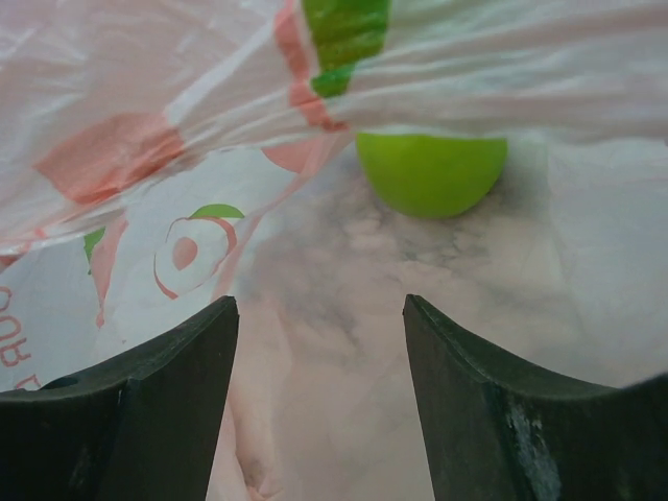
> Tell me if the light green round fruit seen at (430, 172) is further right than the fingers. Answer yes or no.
yes
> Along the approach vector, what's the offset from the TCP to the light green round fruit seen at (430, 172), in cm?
7.9 centimeters
